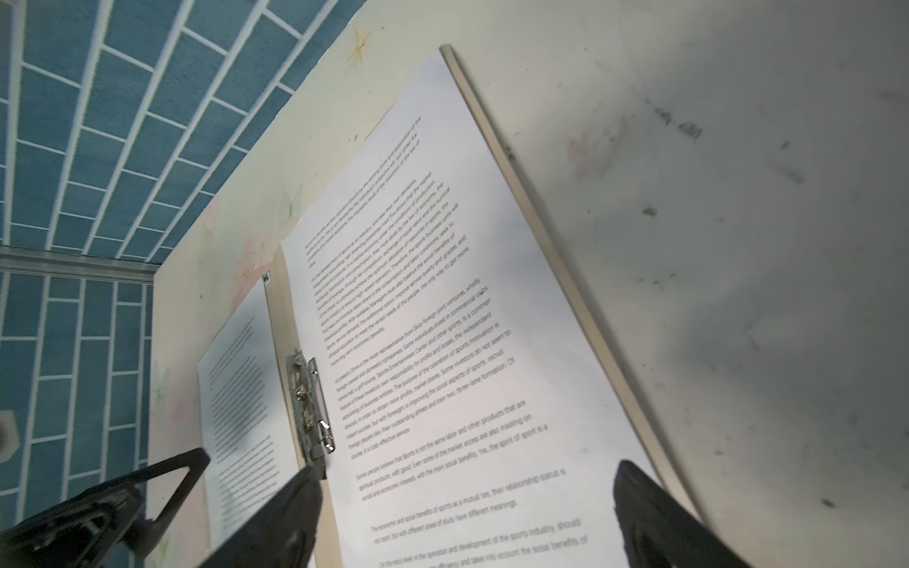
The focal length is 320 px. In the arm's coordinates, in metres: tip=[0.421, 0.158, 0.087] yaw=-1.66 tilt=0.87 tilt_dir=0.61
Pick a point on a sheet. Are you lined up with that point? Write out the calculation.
Sheet: at (484, 436)
Going straight down, the gripper lands at: (548, 430)
Error right in the picture ≈ -0.035 m
Error up in the picture ≈ -0.007 m
Picture right, in the arm's axes = (cos(yaw), sin(yaw)) = (cos(-1.66), sin(-1.66)) = (-0.089, -0.996)
Picture up, in the arm's axes = (-sin(yaw), cos(yaw)) = (0.996, -0.089)
Move = error right × picture right + error up × picture up = -0.035 × (-0.089, -0.996) + (-0.007) × (0.996, -0.089) = (-0.004, 0.035) m
Goal = tip + move = (0.421, 0.158) + (-0.004, 0.035) = (0.417, 0.193) m
Length of the move = √((-0.004)² + 0.035²) = 0.035 m
Lined up (within 0.02 m)? 0.035 ≥ 0.02, so no
